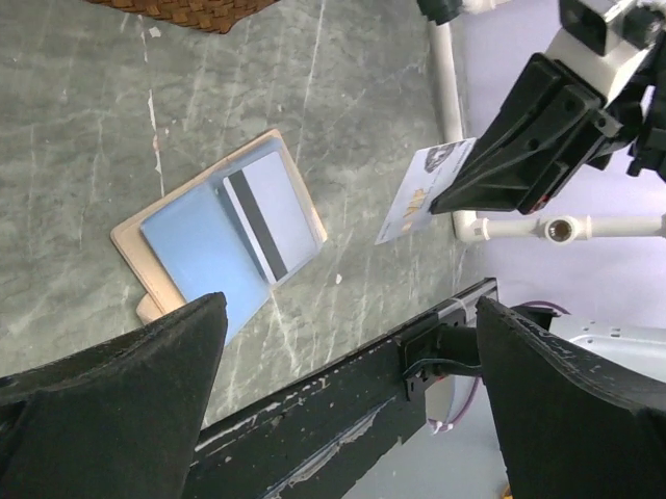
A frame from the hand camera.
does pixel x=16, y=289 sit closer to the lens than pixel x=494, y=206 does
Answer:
yes
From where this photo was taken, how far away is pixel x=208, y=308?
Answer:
13.5cm
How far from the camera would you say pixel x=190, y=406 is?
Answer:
12.3cm
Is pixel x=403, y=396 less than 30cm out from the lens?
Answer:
no
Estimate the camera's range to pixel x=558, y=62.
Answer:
29.5cm
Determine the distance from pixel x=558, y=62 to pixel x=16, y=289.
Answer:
34.5cm
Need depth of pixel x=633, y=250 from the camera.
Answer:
67.5cm
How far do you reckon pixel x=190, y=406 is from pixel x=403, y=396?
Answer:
42.1cm
